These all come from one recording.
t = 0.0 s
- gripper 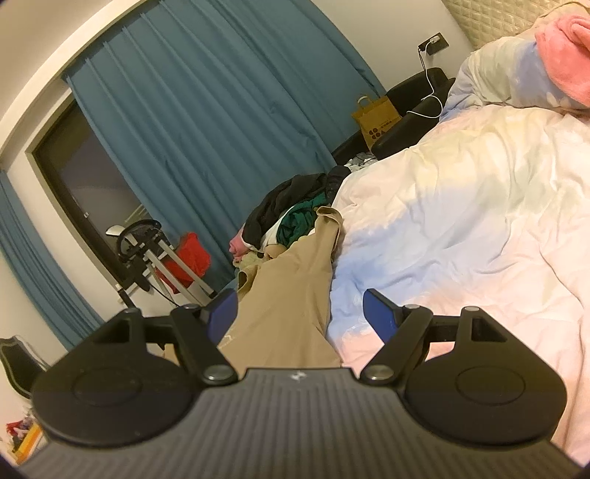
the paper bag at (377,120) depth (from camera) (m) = 1.46
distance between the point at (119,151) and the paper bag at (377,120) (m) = 1.58
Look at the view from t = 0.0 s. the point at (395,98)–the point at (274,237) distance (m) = 1.07
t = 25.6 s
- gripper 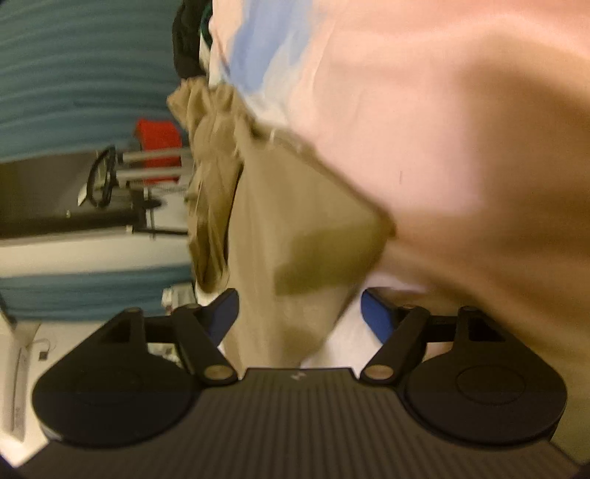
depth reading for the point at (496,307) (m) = 0.08
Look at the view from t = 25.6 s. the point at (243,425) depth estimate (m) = 0.04
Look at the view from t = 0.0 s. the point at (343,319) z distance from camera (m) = 0.39
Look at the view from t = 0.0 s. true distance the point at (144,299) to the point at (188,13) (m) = 2.03
